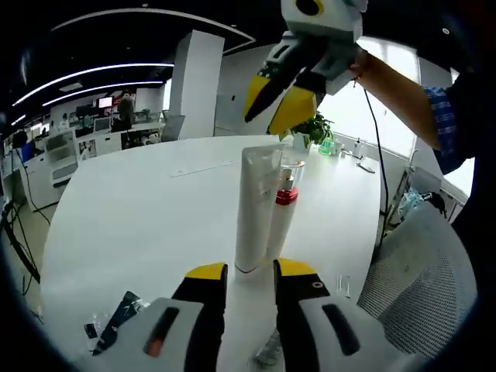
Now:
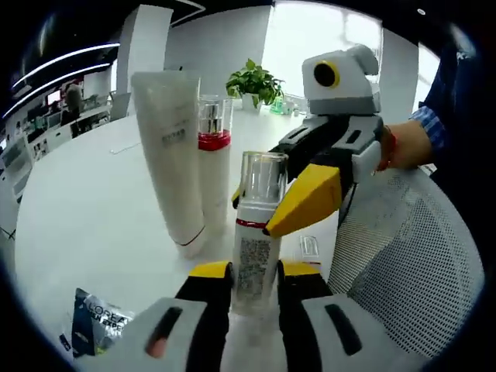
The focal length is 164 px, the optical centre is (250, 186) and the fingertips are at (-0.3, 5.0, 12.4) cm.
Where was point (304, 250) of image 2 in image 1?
[338, 286]
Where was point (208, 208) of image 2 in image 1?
[271, 247]
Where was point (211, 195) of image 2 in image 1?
[277, 238]
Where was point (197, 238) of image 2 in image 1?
[256, 268]
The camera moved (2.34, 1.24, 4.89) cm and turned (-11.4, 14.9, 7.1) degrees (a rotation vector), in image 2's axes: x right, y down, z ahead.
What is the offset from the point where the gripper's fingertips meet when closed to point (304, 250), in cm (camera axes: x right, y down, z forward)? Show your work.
Same point in image 1: (338, 286)
Lens distortion: too large to triangulate
Depth by eye ~ 20.3 cm
Right of the camera ~ 7.3 cm
Down from the camera ~ 8.8 cm
Offset = (right, down, depth) - fingertips = (7.3, 8.8, 20.3) - (-0.3, 5.0, 12.4) = (7.6, 3.8, 7.9) cm
Between the fingers? no
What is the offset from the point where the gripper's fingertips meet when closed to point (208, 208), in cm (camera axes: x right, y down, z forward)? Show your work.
Same point in image 1: (271, 247)
Lens distortion: too large to triangulate
Depth by eye ~ 17.9 cm
Right of the camera ~ -4.8 cm
Down from the camera ~ 2.5 cm
Offset = (right, down, depth) - fingertips = (-4.8, 2.5, 17.9) - (-0.3, 5.0, 12.4) = (-4.5, -2.5, 5.5) cm
Between the fingers? no
